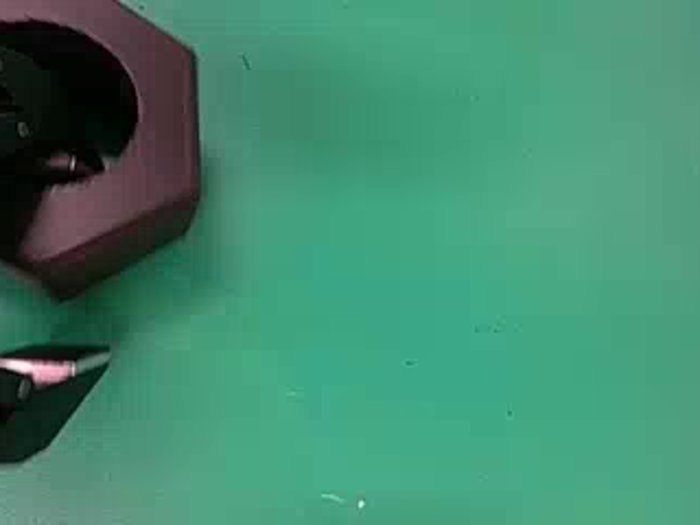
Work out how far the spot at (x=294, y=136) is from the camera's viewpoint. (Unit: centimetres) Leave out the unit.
20.9
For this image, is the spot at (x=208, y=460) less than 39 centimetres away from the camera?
Yes.
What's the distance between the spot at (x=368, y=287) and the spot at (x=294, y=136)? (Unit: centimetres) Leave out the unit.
7.5
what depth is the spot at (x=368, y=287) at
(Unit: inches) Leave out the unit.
8.2
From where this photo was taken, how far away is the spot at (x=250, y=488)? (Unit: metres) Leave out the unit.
0.169
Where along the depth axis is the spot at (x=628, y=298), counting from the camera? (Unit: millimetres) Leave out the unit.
280
